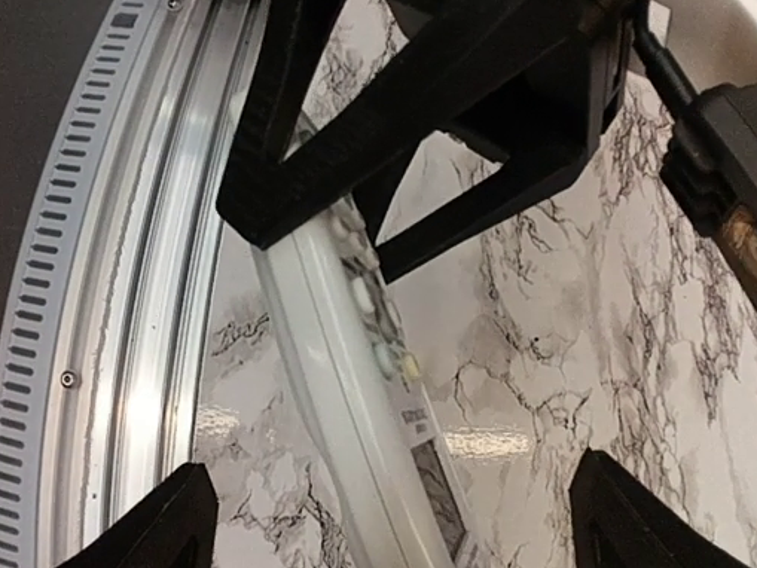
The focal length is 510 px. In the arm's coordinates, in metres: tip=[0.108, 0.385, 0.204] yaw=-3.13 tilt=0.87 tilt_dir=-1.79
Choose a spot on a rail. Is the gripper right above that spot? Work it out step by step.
Rail: pixel (143, 250)
Going straight down, the gripper lands at: (395, 487)
Offset right in the picture ≈ -0.098 m
Offset up in the picture ≈ 0.106 m
Picture right, in the arm's axes = (cos(yaw), sin(yaw)) = (cos(-3.13), sin(-3.13)) = (-1.000, -0.012)
Picture up, in the arm's axes = (-sin(yaw), cos(yaw)) = (0.012, -1.000)
Move = offset right × picture right + offset up × picture up = -0.098 × (-1.000, -0.012) + 0.106 × (0.012, -1.000) = (0.099, -0.105) m
Goal = tip + move = (0.108, 0.385) + (0.099, -0.105) = (0.207, 0.280) m
Length of the move = √(0.099² + (-0.105)²) = 0.144 m
Lined up (within 0.02 m)? 0.144 ≥ 0.02, so no
